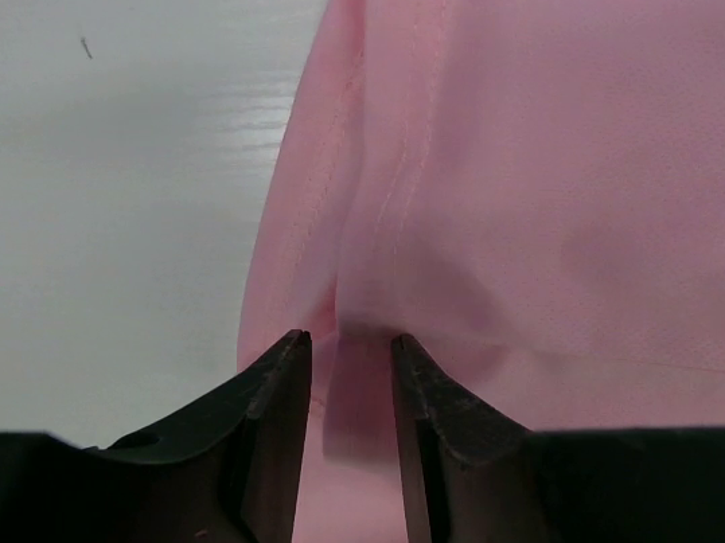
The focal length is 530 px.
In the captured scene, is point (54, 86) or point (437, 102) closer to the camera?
point (437, 102)

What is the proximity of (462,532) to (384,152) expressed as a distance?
103 millimetres

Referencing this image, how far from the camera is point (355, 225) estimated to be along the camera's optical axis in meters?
0.15

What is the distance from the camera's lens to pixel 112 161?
0.17 m

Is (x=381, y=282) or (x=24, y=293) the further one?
(x=24, y=293)

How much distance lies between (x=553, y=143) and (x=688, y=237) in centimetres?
4.1

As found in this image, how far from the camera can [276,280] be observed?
167 mm

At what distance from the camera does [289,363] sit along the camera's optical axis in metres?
0.12

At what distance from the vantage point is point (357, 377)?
15.6 cm

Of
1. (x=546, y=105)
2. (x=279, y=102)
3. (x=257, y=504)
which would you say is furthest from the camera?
(x=279, y=102)

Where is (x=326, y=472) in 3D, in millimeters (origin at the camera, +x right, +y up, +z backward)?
(-12, -66, -171)

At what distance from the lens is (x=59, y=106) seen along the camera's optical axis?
6.62 inches

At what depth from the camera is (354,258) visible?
14.7cm

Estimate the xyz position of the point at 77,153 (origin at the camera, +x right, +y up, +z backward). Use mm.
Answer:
(-92, 38, -171)

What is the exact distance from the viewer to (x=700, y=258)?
13.0cm

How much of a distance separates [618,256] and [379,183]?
0.213ft

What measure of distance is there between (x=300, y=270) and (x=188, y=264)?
40mm

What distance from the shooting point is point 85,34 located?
0.526ft

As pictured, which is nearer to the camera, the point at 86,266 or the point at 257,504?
the point at 257,504

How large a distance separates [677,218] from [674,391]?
47 mm

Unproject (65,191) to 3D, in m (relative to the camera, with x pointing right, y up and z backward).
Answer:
(-0.099, 0.027, -0.175)

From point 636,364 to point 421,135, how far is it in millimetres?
84

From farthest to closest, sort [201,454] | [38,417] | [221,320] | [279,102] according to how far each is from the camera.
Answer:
1. [38,417]
2. [221,320]
3. [279,102]
4. [201,454]
